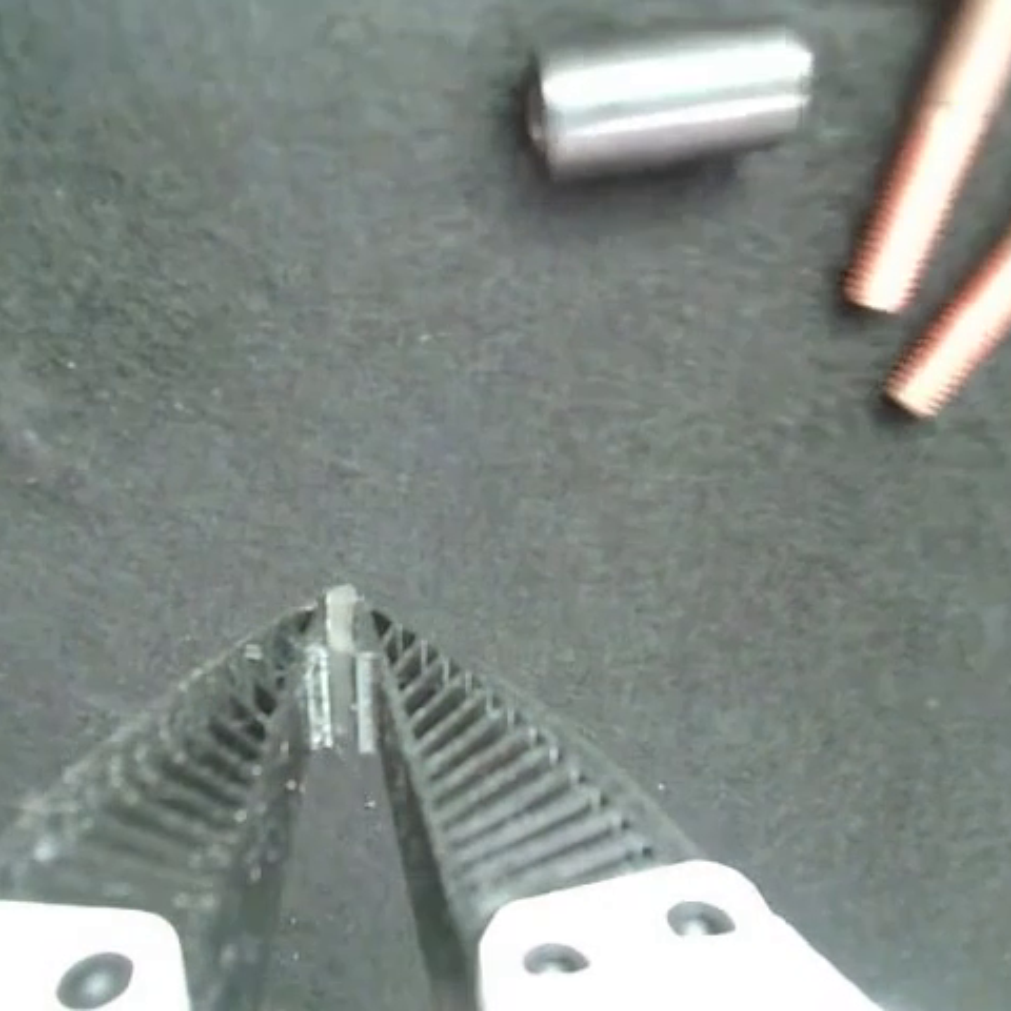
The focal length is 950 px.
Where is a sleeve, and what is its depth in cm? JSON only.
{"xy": [672, 95], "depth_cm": 12.7}
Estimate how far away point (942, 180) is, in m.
0.140
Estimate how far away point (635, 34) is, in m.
0.129
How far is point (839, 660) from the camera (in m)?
0.173
